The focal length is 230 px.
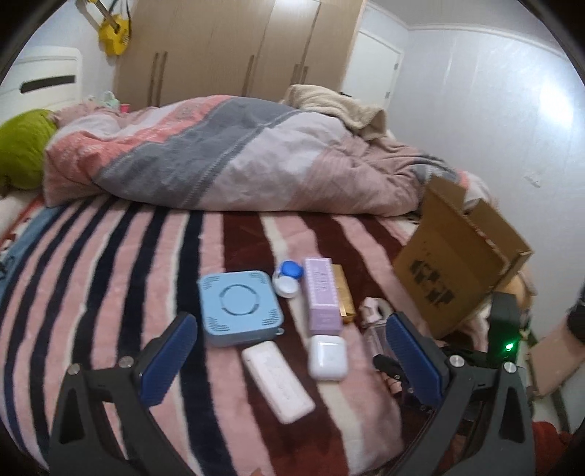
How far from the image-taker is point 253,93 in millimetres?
1613

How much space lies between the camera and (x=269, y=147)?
0.404 metres

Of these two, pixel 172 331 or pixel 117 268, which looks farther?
pixel 117 268

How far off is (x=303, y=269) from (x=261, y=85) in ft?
6.400

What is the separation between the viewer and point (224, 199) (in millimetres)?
389

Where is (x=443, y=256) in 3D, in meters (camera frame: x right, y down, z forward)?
(0.208, 0.011, 0.258)

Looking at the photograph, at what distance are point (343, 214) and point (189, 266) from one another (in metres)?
0.340

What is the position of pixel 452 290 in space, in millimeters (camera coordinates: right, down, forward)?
(217, 58, 243)

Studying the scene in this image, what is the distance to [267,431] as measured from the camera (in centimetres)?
14.8

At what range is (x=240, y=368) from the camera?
19.2cm

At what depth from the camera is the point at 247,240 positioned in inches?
13.60

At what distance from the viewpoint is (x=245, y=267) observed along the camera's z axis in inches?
11.65

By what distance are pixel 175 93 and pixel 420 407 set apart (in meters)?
2.221

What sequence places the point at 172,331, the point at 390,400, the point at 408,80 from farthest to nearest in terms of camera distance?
the point at 408,80
the point at 390,400
the point at 172,331

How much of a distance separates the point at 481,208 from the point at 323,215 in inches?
12.80

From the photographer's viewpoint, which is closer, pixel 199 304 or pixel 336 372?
pixel 336 372

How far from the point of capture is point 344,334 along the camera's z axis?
251 mm

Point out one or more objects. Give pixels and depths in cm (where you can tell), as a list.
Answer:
- white flat case (277, 381): 17.8 cm
- open cardboard box (456, 264): 23.5 cm
- green pillow (22, 146)
- blue square box (240, 307): 21.9 cm
- rumpled duvet (219, 157): 38.4 cm
- purple carton (322, 297): 25.6 cm
